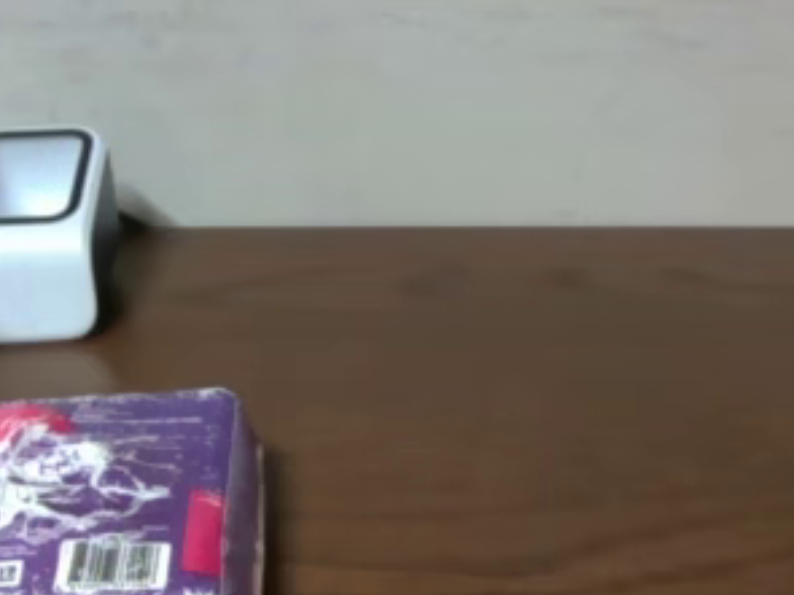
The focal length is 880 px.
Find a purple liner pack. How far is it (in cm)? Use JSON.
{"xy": [63, 537], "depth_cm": 26.3}
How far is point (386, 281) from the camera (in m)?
0.537
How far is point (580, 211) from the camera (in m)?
0.600
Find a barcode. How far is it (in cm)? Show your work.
Pixel: (122, 566)
Edge pixels: (60, 565), (168, 565)
Apparent size = 168 - 60 = 108 px
Actual size ≈ 3.1 cm
Distance from the camera = focal length * actual size / apparent size = 880 * 3.1 / 108 = 25.3 cm
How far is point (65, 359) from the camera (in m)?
0.467
